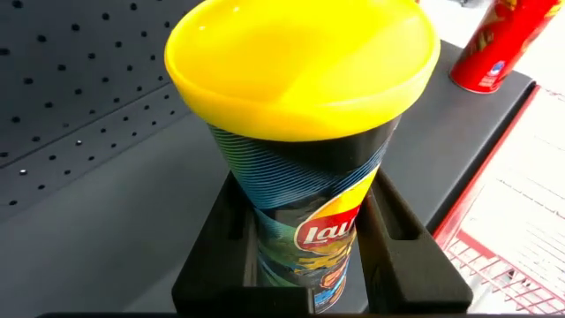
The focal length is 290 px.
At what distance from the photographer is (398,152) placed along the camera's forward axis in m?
0.317

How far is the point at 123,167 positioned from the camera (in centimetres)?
30.5

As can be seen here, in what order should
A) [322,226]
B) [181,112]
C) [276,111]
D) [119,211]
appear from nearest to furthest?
[276,111] → [322,226] → [119,211] → [181,112]

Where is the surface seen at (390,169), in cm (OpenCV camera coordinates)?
(11.4, 0.3, 30.3)

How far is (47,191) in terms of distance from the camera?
280 mm

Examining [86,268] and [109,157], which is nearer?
[86,268]

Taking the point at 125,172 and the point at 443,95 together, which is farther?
the point at 443,95

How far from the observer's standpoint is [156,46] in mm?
283

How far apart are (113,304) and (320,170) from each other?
237 millimetres

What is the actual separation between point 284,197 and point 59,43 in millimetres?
258

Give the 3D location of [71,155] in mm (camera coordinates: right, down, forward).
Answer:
(-206, -11, 281)

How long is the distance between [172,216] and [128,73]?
14.5 centimetres

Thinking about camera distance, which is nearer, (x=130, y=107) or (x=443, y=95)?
(x=130, y=107)

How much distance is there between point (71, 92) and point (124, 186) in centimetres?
9.8

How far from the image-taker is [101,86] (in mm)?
266

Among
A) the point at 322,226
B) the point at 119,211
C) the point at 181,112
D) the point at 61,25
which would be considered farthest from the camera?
the point at 181,112

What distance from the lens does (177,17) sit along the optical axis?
282 millimetres

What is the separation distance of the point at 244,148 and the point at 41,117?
0.274 meters

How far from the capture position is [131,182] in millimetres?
293

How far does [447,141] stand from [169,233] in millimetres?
311

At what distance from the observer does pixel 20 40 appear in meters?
0.210

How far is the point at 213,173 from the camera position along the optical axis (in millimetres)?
299

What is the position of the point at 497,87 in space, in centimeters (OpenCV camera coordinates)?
(28.4, -10.4, 37.6)
